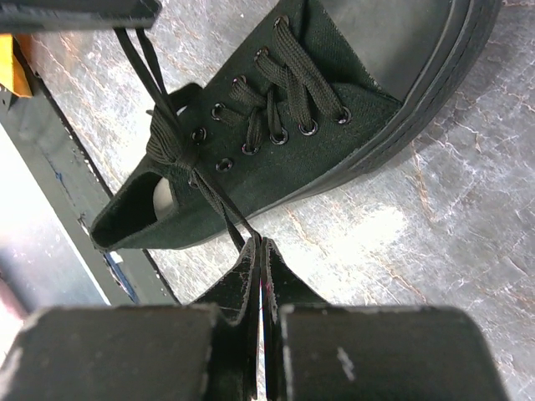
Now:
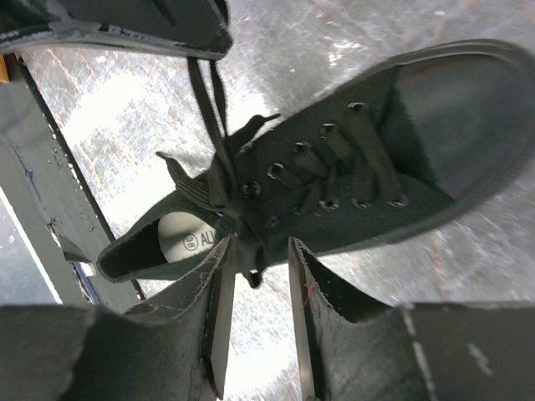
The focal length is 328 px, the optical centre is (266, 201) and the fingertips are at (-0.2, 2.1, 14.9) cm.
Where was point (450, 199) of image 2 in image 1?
[394, 100]
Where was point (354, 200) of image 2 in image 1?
[299, 127]
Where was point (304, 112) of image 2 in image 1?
[240, 47]
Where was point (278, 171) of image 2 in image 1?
[220, 111]
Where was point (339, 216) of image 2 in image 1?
[292, 149]
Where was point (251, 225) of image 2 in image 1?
[202, 175]
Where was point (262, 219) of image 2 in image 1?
[213, 165]
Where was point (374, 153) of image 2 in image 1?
[300, 66]
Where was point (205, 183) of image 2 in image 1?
[154, 136]
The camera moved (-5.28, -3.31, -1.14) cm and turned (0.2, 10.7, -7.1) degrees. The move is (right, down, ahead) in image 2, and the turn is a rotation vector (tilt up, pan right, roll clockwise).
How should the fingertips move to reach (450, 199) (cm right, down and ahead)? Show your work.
In image 1: (394, 100)
Lens distortion: small
Corrected for the turn = (394, 100) rotated by (-0.2, -10.7, 7.1) degrees = (338, 119)
Shift in x = 338 - 450 = -112 px
Pixels from centre = 338 - 266 = 72 px
Depth = (focal length * move right - pixels from centre * move ahead) / shift = (328 * (-5.28) - 72 * (-1.14)) / (-112) = (-1731.84 - (-82.08)) / (-112) = -1649.76 / (-112) = 14.7 cm
Right of the camera = (x - centre x) * depth / focal length = (450 - 266) * 14.7 / 328 = 8.2 cm
Down from the camera = (y - centre y) * depth / focal length = (199 - 201) * 14.7 / 328 = -0.1 cm
Offset = (right, down, depth) - fingertips = (8.2, -0.1, 14.7) - (-0.2, 2.1, 14.9) = (8.4, -2.2, -0.2) cm
Is that point where the fingertips would close? no
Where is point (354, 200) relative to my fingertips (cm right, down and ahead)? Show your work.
In image 1: (299, 127)
Lens distortion: small
Corrected for the turn = (299, 127) rotated by (-0.2, -10.7, 7.1) degrees = (247, 129)
Shift in x = 247 - 354 = -107 px
Pixels from centre = 247 - 266 = -19 px
Depth = (focal length * move right - pixels from centre * move ahead) / shift = (328 * (-5.28) - (-19) * (-1.14)) / (-107) = (-1731.84 - 21.66) / (-107) = -1753.5 / (-107) = 16.4 cm
Right of the camera = (x - centre x) * depth / focal length = (354 - 266) * 16.4 / 328 = 4.4 cm
Down from the camera = (y - centre y) * depth / focal length = (200 - 201) * 16.4 / 328 = 0.0 cm
Offset = (right, down, depth) - fingertips = (4.4, 0.0, 16.4) - (-0.2, 2.1, 14.9) = (4.6, -2.1, 1.5) cm
Is that point where the fingertips would close? no
